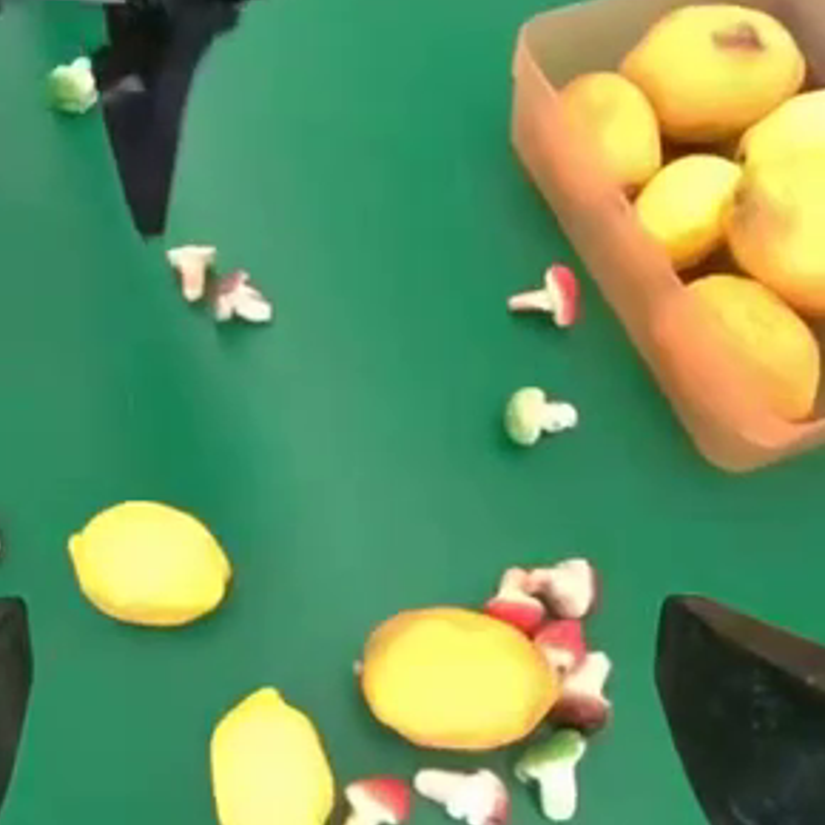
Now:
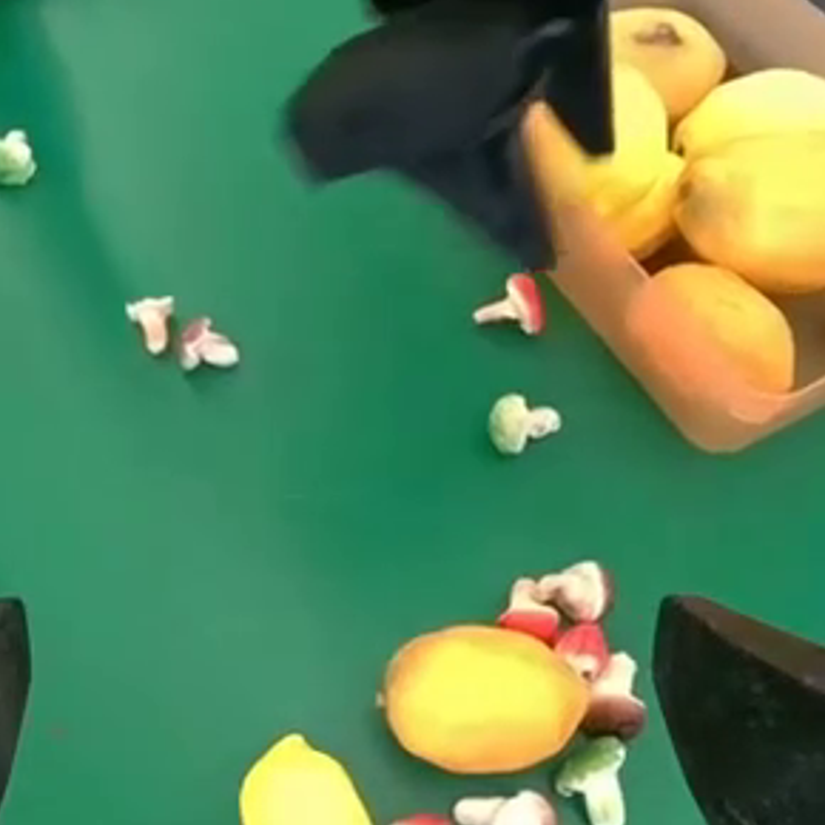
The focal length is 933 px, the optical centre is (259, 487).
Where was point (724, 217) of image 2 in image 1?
[772, 233]
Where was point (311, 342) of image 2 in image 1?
[344, 308]
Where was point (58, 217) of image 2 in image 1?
[111, 153]
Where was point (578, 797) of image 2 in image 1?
[534, 784]
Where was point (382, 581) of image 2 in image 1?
[379, 553]
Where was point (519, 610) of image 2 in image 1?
[505, 599]
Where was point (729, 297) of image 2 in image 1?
[764, 315]
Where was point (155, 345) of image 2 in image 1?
[191, 293]
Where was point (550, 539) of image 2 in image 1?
[547, 533]
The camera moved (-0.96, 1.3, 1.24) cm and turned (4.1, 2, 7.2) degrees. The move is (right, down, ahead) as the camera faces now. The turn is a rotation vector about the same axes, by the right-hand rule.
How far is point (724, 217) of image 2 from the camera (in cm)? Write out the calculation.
In image 1: (772, 233)
Lens distortion: small
With the camera's turn undone = (772, 233) rotated by (-4.1, -2, -7.2) degrees = (691, 249)
Shift in x = 691 − 724 = -33 px
Pixels from centre = 691 − 259 = 432 px
Depth = (focal length × move right − pixels from centre × move ahead) / shift = (933 × (-0.96) − 432 × 1.24) / (-33) = (-895.68 − 535.68) / (-33) = -1431.36 / (-33) = 43.4 cm
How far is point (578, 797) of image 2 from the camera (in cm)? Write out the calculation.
In image 1: (534, 784)
Lens distortion: small
With the camera's turn undone = (534, 784) rotated by (-4.1, -2, -7.2) degrees = (545, 820)
Shift in x = 545 − 578 = -33 px
Pixels from centre = 545 − 259 = 286 px
Depth = (focal length × move right − pixels from centre × move ahead) / shift = (933 × (-0.96) − 286 × 1.24) / (-33) = (-895.68 − 354.64) / (-33) = -1250.32 / (-33) = 37.9 cm
